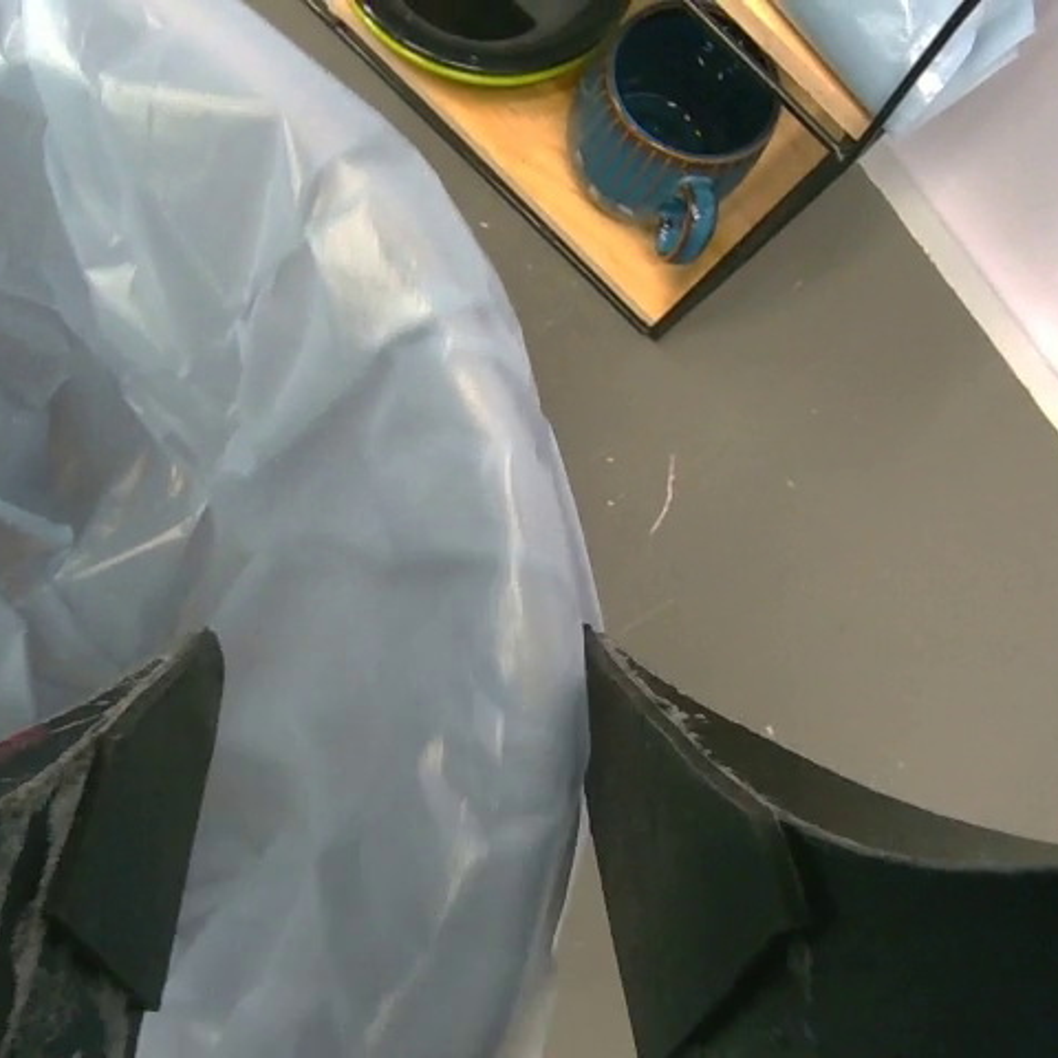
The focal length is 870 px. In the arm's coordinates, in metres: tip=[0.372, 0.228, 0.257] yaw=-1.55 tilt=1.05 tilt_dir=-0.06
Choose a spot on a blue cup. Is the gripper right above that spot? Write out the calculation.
Blue cup: at (673, 120)
Where the gripper would land: (394, 653)
Error right in the image: about 0.141 m
Error up in the image: about 0.236 m
Image right, in the arm's axes = (cos(yaw), sin(yaw)) = (cos(-1.55), sin(-1.55)) = (0.021, -1.000)
Image up, in the arm's axes = (-sin(yaw), cos(yaw)) = (1.000, 0.021)
Move = error right * image right + error up * image up = 0.141 * (0.021, -1.000) + 0.236 * (1.000, 0.021) = (0.239, -0.136) m
New position = tip + move = (0.372, 0.228) + (0.239, -0.136) = (0.611, 0.092) m
Length of the move = sqrt(0.239^2 + (-0.136)^2) = 0.275 m
Lined up (within 0.02 m)? 0.275 >= 0.02, so no
